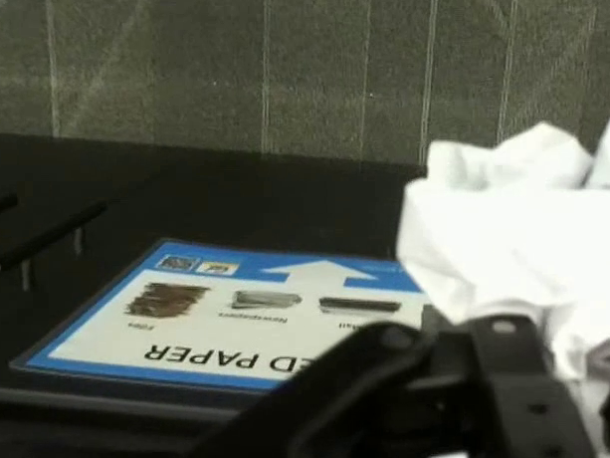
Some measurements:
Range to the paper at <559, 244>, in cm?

Somewhere near 14 cm.

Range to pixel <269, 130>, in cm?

Somewhere near 103 cm.

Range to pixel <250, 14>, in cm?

Somewhere near 99 cm.

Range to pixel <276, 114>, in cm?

Somewhere near 102 cm.

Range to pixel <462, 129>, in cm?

Somewhere near 98 cm.

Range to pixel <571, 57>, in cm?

Somewhere near 92 cm.

